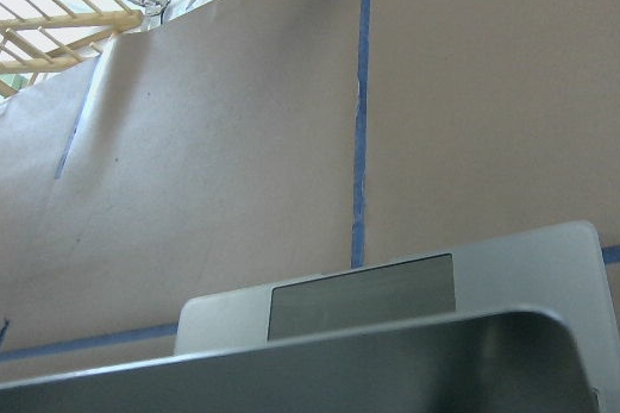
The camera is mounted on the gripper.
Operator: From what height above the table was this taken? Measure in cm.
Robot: 30.3
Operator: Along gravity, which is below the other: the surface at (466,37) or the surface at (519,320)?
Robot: surface at (466,37)
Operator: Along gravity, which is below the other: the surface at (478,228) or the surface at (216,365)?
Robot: surface at (478,228)
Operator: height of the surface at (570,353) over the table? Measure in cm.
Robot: 19.3
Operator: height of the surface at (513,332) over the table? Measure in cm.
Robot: 20.1
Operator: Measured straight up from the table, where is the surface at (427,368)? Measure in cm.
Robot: 19.7
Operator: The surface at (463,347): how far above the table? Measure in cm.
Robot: 20.0
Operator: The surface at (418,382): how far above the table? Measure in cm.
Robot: 19.3
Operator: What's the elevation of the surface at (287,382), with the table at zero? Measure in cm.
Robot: 20.2
